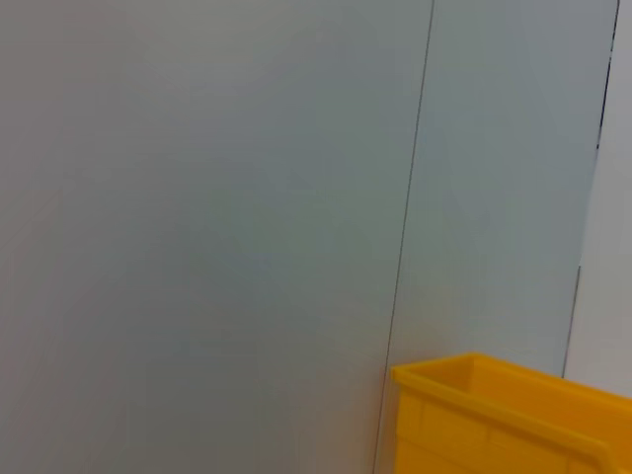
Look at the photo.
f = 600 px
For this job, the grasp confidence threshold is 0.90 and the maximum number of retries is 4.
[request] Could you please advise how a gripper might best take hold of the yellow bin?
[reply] Grip it by its top rim.
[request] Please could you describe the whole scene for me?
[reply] Most of the view is filled by smooth, plain grey panels with thin, near-vertical seams between them, and a paler strip runs along the right edge. In the lower right corner is part of an open yellow-orange bin with a thick rim. No gripper fingers can be seen.
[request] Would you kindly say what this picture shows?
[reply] A yellow-orange open bin stands at the lower right in front of plain grey panels.
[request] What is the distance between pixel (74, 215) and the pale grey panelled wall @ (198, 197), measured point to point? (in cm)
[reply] 8.1
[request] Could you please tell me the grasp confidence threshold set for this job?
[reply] 0.90
